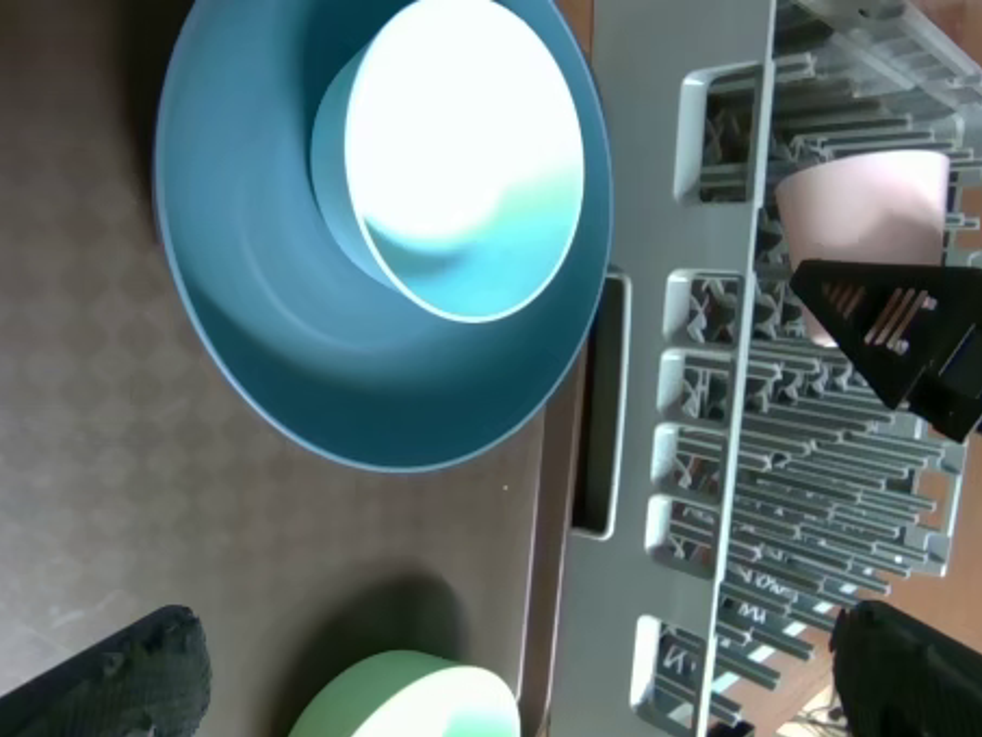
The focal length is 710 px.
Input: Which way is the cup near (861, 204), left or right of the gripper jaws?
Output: right
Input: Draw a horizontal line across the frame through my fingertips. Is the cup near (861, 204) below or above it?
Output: above
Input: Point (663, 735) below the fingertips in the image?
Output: yes
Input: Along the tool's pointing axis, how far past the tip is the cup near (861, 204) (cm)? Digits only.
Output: 26.3
